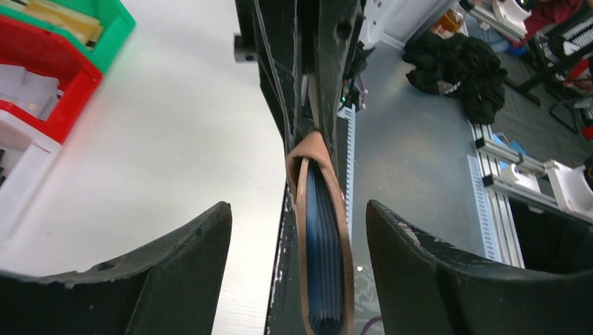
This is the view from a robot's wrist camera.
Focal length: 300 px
Out of the spot at [374, 73] and the spot at [533, 51], which is closer in?
(A) the spot at [533, 51]
(B) the spot at [374, 73]
(B)
Is the distance from the camera to the spot at [361, 233] smaller than the distance from the camera to the spot at [546, 124]?
(A) Yes
(B) No
(A)
Figure out whether the spot at [443, 113] or the spot at [456, 284] is nearer the camera.
(A) the spot at [456, 284]
(B) the spot at [443, 113]
(A)
Work out how far the spot at [161, 52] is from the camera's viewpoint.
(A) 0.93 meters
(B) 0.52 meters
(C) 0.16 meters
(D) 0.29 meters
(B)
